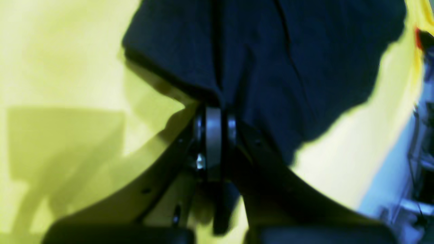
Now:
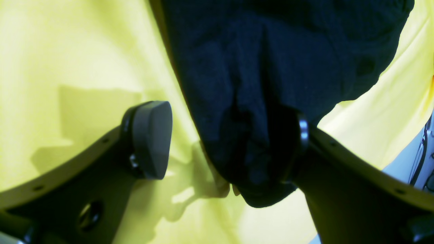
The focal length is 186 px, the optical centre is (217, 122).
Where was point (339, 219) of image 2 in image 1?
on the gripper
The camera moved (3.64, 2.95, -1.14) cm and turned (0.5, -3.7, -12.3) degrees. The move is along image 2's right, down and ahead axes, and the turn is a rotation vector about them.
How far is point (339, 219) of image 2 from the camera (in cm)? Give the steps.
Match in image 1: it moves with the camera, so can't triangulate
Depth by eye ≈ 6.5 cm
